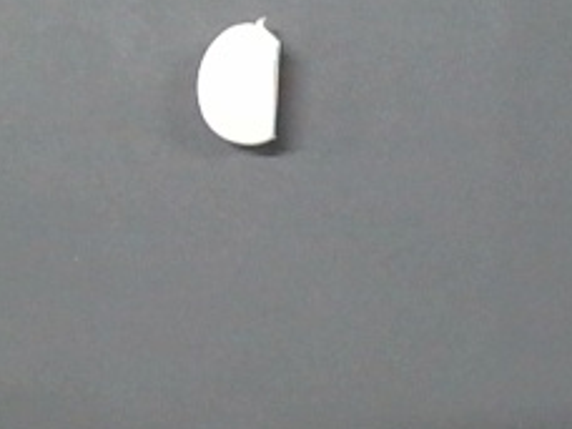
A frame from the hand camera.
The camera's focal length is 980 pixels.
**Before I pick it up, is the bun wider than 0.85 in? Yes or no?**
Yes

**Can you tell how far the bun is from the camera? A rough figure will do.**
Roughly 20 in

